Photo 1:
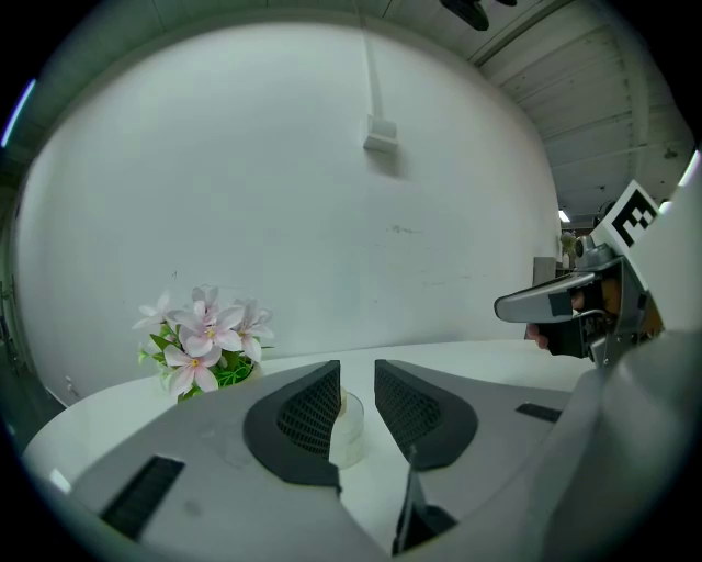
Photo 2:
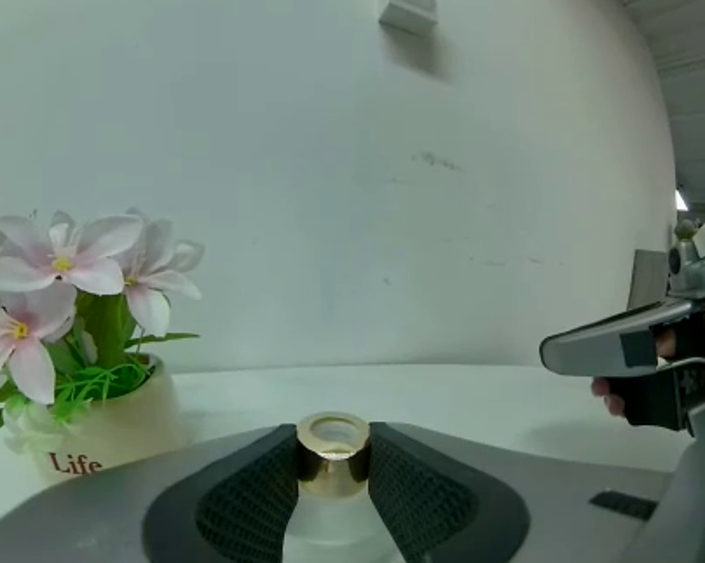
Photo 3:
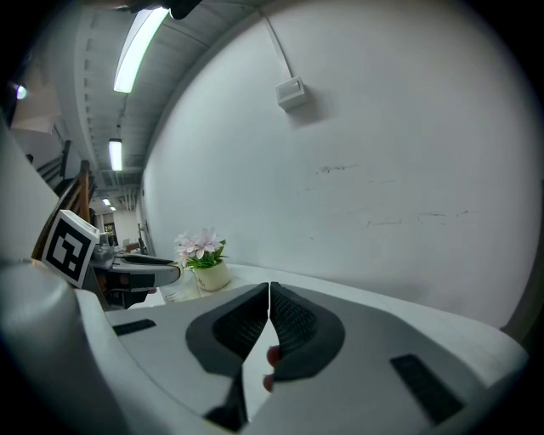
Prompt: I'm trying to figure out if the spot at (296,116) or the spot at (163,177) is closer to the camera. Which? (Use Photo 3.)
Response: The nearer to the camera, of the spot at (296,116) and the spot at (163,177), is the spot at (296,116).

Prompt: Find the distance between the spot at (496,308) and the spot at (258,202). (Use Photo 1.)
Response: The direct distance between the spot at (496,308) and the spot at (258,202) works out to 17.6 in.

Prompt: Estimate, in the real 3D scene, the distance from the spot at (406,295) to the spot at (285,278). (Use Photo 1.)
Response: Between the spot at (406,295) and the spot at (285,278), the distance is 11.9 in.

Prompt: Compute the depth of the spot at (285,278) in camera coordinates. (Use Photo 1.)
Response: The spot at (285,278) appears at a camera distance of 13.6 in.

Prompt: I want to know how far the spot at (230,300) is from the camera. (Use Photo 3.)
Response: The z-distance from the camera to the spot at (230,300) is 2.9 in.

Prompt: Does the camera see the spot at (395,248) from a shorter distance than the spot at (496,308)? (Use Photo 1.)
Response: Nope.

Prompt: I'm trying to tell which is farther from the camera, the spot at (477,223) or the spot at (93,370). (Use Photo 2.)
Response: Comparing the spot at (93,370) and the spot at (477,223), the more distant object is the spot at (477,223).

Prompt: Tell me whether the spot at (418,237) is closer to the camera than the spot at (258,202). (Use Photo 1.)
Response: Nope.

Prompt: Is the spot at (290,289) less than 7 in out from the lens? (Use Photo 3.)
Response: Yep.

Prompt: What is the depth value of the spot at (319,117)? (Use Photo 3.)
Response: The estimated depth of the spot at (319,117) from the camera is 11.3 in.

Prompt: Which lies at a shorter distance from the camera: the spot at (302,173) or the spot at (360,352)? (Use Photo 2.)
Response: When the spot at (302,173) and the spot at (360,352) are compared by distance to the camera, the closer is the spot at (302,173).

